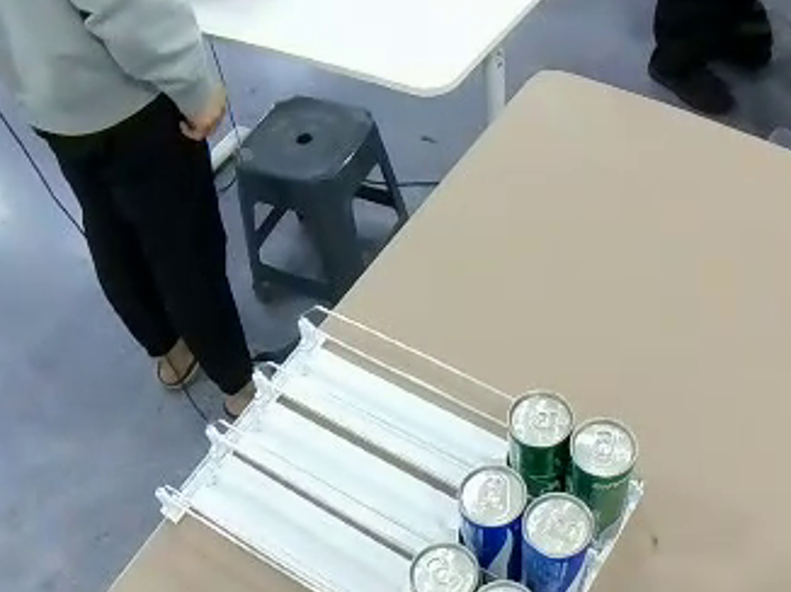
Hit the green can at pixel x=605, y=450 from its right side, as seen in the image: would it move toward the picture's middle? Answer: yes
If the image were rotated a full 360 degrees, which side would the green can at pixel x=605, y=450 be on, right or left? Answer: right
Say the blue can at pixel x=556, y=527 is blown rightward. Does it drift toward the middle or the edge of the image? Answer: the edge
